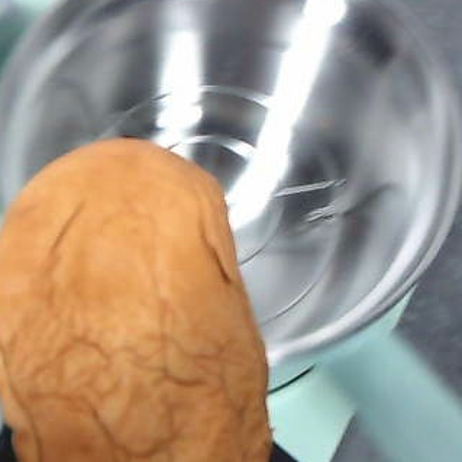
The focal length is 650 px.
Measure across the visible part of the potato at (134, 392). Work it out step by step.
True size ≈ 4.5 cm
Endpoints: (3, 416), (266, 368)
Size in pixels = sqrt((266 - 3)^2 + (416 - 368)^2) = 267 px
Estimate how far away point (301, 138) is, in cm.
26.1
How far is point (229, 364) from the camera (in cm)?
10.4
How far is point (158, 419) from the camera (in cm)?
9.7
